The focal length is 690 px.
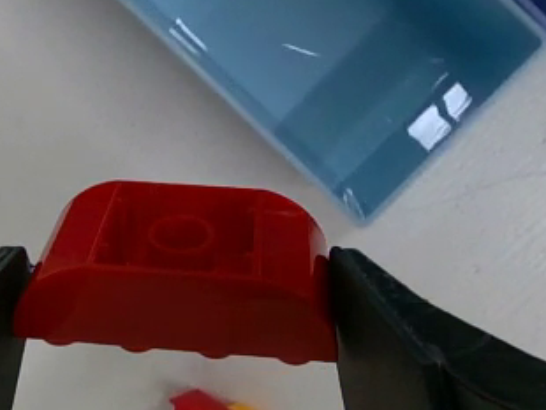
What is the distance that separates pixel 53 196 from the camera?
0.274m

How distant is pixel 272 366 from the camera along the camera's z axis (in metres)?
0.287

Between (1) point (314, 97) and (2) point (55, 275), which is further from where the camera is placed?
(1) point (314, 97)

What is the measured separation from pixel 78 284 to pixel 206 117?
15.4cm

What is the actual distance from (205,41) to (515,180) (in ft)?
0.426

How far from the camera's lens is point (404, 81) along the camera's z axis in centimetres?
26.3

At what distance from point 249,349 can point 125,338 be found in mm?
24

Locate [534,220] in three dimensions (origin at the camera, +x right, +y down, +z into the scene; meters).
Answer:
(0.100, 0.006, 0.276)

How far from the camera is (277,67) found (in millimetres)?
262

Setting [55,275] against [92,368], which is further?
[92,368]

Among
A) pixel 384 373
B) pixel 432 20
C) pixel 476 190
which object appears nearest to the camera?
pixel 384 373

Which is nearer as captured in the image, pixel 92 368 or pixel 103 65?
pixel 103 65

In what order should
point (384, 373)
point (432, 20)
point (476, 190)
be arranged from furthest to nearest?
point (476, 190) → point (432, 20) → point (384, 373)

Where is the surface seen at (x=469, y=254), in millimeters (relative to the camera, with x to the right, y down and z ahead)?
(76, 19, 279)

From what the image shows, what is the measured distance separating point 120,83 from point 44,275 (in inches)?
6.17

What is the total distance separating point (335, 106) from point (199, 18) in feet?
0.201

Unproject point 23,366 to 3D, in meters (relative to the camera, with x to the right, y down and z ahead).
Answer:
(-0.107, 0.070, 0.288)

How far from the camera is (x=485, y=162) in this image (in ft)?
0.893

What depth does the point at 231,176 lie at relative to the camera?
27.3 centimetres

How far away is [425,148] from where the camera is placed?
0.210m

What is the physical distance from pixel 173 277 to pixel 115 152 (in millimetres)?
160

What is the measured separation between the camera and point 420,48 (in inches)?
10.30

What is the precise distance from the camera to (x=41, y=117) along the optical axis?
0.269 m
